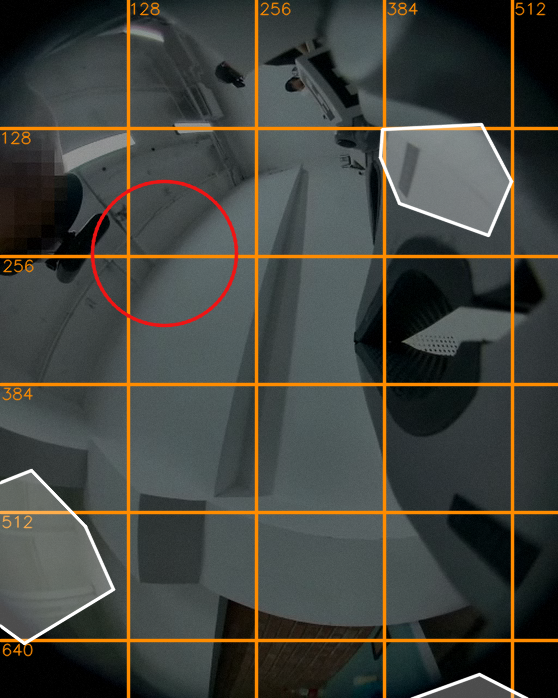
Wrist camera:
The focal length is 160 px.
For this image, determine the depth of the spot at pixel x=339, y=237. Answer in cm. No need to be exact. 104
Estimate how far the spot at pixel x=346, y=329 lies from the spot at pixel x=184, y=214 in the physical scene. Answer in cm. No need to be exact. 275
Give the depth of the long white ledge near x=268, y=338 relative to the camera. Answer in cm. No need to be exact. 80
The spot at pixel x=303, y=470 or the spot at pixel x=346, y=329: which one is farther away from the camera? spot at pixel x=346, y=329
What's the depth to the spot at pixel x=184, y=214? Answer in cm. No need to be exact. 184
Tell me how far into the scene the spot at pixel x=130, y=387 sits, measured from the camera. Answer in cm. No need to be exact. 75
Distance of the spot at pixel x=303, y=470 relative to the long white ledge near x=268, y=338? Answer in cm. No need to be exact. 58
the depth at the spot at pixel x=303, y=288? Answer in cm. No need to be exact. 89
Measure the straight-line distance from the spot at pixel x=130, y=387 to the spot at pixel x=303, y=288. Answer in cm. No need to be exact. 116
